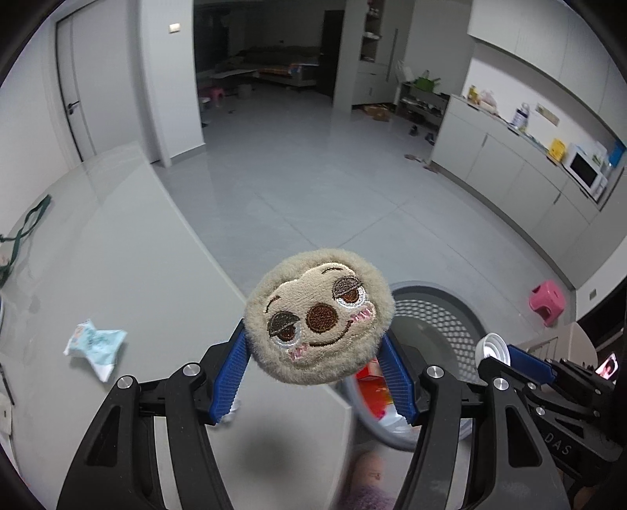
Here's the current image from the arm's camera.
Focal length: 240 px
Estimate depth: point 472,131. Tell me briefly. 1.54m.
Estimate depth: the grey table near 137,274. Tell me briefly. 0.30m.
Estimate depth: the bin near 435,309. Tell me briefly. 0.38m.
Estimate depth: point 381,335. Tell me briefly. 0.10m.
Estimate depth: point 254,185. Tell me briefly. 1.66m.
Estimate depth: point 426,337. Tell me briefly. 0.43m.
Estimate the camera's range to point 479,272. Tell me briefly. Approximately 1.33m.
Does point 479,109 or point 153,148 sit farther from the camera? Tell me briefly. Point 153,148, by depth.
